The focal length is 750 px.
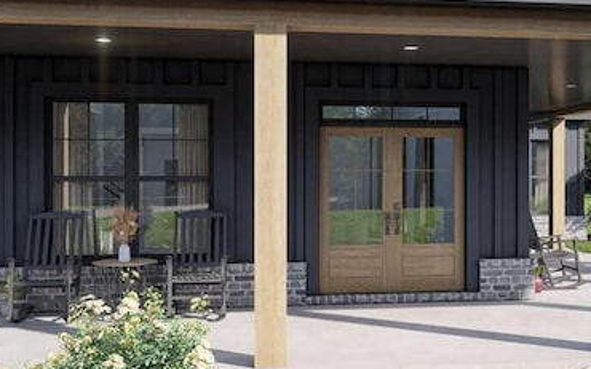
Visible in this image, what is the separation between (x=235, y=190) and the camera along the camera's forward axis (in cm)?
865

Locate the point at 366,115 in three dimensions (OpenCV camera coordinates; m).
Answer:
(0.84, -0.81, 8.80)

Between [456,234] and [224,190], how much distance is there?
9.21 ft

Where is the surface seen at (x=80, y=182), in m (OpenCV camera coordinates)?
(-2.43, -0.02, 8.59)

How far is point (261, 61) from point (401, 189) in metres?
3.61

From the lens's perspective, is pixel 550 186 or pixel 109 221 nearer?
pixel 109 221

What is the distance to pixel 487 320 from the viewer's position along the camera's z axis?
7670mm

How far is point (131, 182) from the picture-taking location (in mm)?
8650

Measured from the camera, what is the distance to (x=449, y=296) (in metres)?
8.83

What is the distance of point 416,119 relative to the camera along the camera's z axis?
29.0ft

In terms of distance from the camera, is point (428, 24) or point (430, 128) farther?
point (430, 128)

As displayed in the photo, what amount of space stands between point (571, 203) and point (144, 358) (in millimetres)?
17075

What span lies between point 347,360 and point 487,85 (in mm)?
4179

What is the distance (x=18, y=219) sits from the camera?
8.36 m

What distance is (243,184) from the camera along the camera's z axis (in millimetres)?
8651

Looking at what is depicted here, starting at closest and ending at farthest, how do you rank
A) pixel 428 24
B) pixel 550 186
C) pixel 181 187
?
pixel 428 24 < pixel 181 187 < pixel 550 186

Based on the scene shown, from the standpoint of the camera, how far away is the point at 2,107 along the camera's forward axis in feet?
27.1

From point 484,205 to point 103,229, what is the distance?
4.46m

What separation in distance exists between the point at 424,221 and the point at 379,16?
370 cm

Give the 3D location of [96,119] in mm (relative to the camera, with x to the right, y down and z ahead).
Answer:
(-2258, -748, 8589)

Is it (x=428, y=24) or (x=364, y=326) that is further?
(x=364, y=326)

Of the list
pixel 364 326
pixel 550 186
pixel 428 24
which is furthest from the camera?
pixel 550 186

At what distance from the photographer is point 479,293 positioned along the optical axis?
29.1 feet
